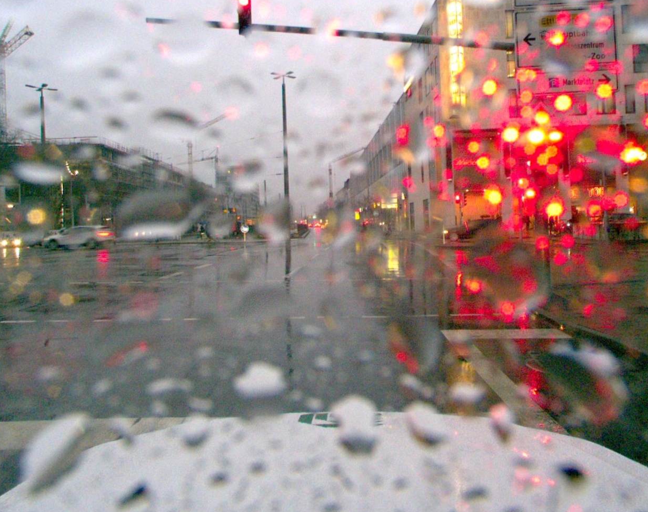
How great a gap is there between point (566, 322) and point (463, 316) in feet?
4.72

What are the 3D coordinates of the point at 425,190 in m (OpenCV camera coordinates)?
(11.27, -7.24, 55.58)

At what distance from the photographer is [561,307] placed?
8.42 m

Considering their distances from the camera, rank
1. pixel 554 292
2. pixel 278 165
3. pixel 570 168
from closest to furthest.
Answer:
1. pixel 554 292
2. pixel 278 165
3. pixel 570 168

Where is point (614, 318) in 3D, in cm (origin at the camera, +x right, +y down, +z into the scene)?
(417, 86, 730)

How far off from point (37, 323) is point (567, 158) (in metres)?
44.8

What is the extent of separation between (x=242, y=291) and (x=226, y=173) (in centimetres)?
904

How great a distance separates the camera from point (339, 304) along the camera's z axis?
933 cm

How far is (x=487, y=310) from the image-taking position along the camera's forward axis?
825 cm

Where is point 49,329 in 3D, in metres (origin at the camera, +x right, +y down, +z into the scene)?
(-3.83, 1.00, 7.34)

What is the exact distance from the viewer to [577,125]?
43.5 metres

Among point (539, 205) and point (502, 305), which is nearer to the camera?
point (502, 305)

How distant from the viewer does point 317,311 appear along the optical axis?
8.41m

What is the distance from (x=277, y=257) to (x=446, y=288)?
15576 mm

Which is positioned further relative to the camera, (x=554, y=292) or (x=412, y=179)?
(x=412, y=179)

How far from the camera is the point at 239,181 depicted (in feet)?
129

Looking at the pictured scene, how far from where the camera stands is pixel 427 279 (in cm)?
5211

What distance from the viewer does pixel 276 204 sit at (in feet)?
130

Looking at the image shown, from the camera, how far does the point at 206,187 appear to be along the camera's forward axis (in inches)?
1529

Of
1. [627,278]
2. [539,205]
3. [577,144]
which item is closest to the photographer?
[627,278]

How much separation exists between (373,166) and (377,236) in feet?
25.4

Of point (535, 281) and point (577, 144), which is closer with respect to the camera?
point (535, 281)

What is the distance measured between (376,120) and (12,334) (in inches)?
2023
